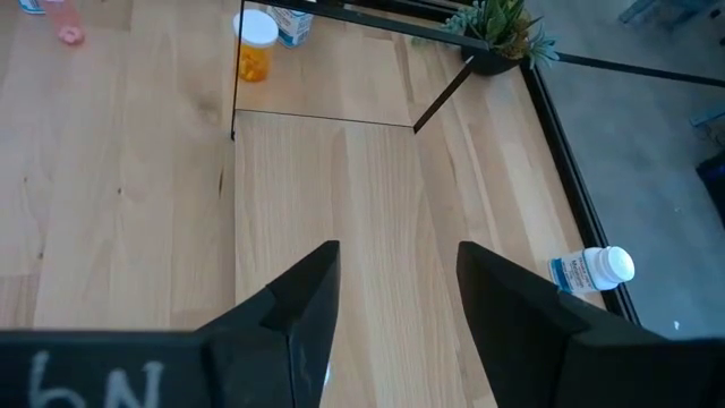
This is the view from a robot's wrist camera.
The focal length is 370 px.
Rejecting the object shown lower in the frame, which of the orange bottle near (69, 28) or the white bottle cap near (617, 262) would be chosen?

the orange bottle

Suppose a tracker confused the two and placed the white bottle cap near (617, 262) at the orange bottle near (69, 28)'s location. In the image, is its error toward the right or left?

left

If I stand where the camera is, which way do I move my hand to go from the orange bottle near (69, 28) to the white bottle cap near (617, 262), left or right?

right

